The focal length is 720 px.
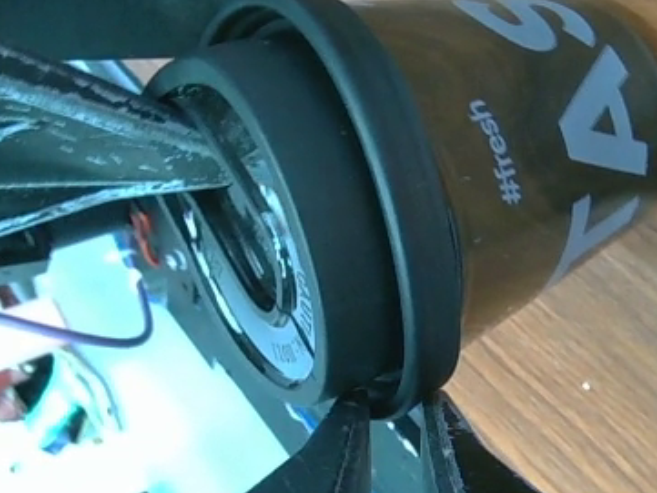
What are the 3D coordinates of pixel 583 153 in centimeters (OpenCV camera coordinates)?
(5.2, -1.9, 14.3)

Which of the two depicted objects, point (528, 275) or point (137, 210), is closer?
point (528, 275)

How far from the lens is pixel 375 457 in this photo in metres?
0.353

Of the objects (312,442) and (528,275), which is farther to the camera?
(528,275)

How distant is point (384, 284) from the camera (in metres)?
0.116

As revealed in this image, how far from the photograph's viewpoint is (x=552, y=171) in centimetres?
13.6

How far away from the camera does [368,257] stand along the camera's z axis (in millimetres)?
114

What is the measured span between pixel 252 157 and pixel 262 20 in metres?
0.024

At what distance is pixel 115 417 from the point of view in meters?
0.831

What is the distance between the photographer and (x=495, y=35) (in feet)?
0.461

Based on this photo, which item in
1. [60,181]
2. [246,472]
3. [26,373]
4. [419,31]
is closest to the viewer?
[419,31]

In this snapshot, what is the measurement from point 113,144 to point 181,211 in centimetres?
4.0

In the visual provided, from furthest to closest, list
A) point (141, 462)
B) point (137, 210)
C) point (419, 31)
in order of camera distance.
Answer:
1. point (141, 462)
2. point (137, 210)
3. point (419, 31)

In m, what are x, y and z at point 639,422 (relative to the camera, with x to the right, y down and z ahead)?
(0.096, 0.054, 0.208)

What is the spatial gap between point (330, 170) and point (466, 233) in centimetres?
2.6

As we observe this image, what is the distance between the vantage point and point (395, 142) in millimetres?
111

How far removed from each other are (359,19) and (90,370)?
78.8 cm

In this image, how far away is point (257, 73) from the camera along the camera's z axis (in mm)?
119

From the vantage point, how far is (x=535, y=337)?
0.773ft

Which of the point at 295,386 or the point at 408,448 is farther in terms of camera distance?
the point at 408,448

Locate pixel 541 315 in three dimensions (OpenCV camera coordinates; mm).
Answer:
(71, 23, 231)

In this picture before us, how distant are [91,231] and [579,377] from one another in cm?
34.1

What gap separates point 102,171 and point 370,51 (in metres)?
0.062
